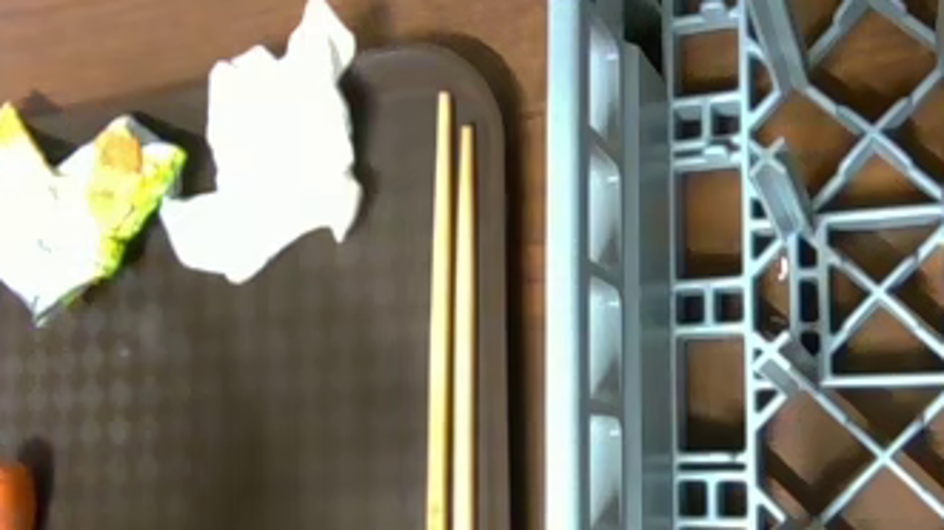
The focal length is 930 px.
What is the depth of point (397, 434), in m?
0.375
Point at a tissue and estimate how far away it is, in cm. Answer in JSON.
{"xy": [278, 118], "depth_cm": 38.2}
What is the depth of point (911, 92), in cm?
31.2
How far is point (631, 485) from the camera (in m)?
0.286
